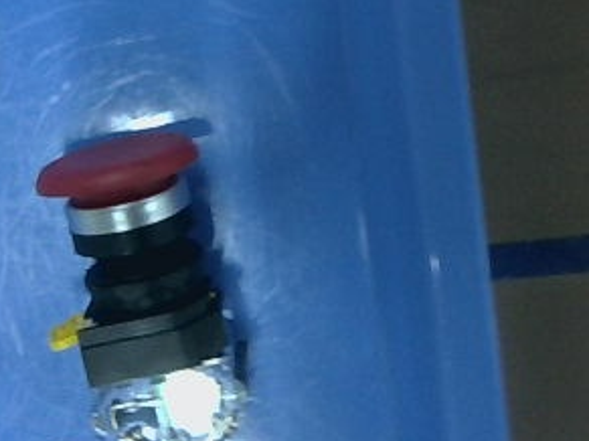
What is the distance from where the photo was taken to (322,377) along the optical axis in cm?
23.9

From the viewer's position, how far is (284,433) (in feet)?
0.794

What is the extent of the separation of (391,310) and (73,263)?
0.258 ft

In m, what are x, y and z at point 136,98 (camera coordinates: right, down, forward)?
(-0.038, -0.029, 0.223)

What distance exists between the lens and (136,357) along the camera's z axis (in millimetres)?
221

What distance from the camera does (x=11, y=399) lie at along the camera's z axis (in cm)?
23.8

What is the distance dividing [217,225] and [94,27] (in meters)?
0.056

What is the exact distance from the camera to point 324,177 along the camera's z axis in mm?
228

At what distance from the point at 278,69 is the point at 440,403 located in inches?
3.53

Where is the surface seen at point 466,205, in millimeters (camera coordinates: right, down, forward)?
(40, -4, 219)

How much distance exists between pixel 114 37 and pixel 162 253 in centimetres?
5.3

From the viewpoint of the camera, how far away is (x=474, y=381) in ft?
0.756

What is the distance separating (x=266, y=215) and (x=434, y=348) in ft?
0.169

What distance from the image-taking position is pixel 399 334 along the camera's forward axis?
235mm

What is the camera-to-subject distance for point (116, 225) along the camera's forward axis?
214mm

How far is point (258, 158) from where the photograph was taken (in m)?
0.227

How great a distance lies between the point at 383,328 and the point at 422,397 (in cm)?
1.9

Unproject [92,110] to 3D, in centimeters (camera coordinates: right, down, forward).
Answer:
(-4.9, -2.7, 22.4)

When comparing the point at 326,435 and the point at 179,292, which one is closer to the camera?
the point at 179,292

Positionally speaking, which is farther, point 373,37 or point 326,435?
point 326,435
